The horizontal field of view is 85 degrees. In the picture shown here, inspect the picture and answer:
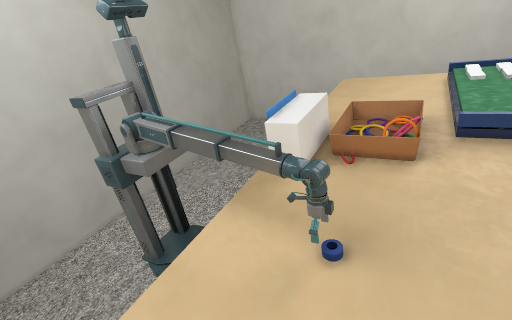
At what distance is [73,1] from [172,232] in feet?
6.543

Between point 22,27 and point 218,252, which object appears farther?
point 22,27

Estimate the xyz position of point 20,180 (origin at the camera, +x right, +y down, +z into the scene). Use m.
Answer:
(-1.711, 0.149, 2.025)

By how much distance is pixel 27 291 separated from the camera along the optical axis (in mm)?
2040

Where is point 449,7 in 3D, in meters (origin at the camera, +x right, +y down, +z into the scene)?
(1.985, -1.565, 2.860)

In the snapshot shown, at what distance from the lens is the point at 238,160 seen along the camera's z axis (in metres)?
0.994

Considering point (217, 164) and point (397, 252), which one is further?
point (217, 164)

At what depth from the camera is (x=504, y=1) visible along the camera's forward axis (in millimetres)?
2653

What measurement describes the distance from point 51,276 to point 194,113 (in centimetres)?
217.7

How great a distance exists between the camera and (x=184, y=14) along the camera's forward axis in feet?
10.630

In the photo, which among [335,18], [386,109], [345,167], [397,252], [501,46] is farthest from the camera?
[335,18]

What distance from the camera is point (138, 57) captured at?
4.700 feet

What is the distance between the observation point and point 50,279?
83.03 inches

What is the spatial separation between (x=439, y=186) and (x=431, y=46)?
2.659 m

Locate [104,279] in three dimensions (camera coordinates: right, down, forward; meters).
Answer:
(-1.094, 0.863, 2.013)

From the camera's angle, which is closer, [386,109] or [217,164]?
[386,109]

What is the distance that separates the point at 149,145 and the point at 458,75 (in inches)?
89.01

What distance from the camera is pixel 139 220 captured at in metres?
1.592

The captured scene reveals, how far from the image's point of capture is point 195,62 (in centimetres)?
346.1

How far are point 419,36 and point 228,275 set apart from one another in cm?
337.8

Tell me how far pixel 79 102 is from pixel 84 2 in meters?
1.562

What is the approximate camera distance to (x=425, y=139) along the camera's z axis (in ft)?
4.929

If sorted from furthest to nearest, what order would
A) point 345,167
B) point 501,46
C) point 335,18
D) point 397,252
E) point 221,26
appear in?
point 221,26 > point 335,18 > point 501,46 > point 345,167 > point 397,252
